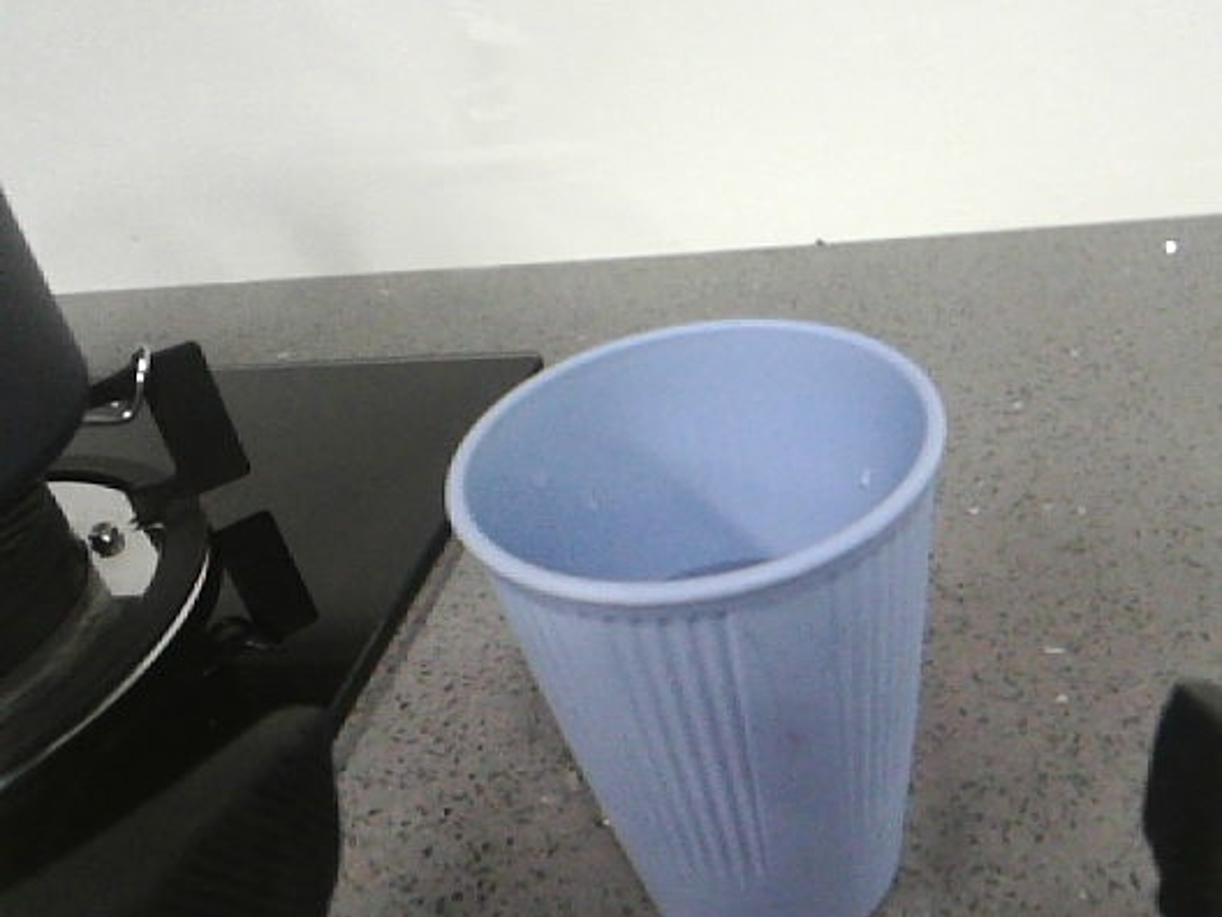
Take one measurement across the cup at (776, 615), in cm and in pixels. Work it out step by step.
Physical size ≈ 11.5 cm
Edges: (631, 336), (899, 851)
Apparent size = √((899 − 631)² + (851 − 336)²) = 581 px
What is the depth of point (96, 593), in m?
0.336
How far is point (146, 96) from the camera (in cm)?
50.8
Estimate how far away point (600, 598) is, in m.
0.158
